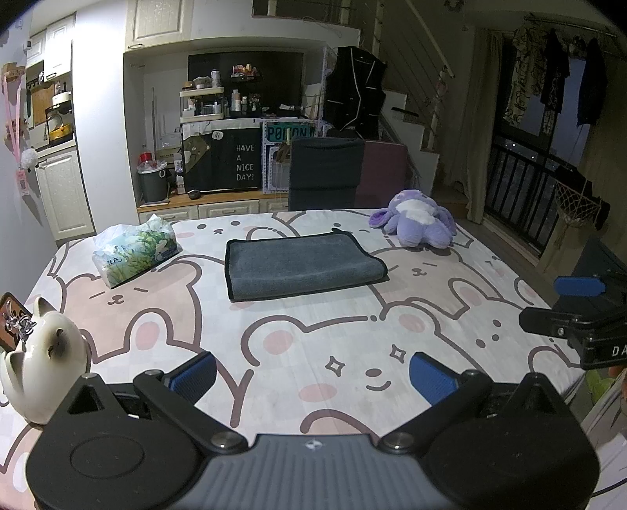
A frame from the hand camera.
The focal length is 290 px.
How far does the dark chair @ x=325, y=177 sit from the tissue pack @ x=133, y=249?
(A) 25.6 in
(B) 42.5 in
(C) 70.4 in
(B)
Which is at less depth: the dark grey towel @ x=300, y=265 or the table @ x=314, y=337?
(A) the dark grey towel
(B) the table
(B)
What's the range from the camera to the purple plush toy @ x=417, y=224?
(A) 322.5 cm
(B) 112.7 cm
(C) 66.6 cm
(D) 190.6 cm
(C)
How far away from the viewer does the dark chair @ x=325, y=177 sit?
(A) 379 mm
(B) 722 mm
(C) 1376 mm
(C)
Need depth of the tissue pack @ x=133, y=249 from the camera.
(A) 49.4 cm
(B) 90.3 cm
(A)
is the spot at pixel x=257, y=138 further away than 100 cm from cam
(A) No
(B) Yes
(B)
